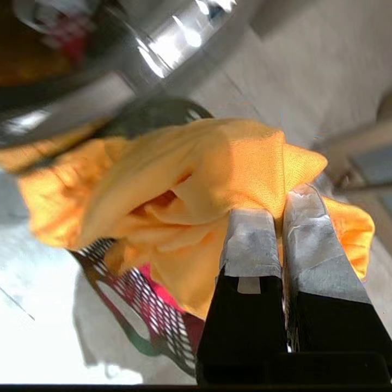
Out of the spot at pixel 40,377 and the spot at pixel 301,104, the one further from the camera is the spot at pixel 301,104.
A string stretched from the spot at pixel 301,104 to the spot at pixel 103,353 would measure 30.3 in.
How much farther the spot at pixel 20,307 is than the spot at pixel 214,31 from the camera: 11.6 in.
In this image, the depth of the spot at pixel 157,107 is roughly 21.1 in.
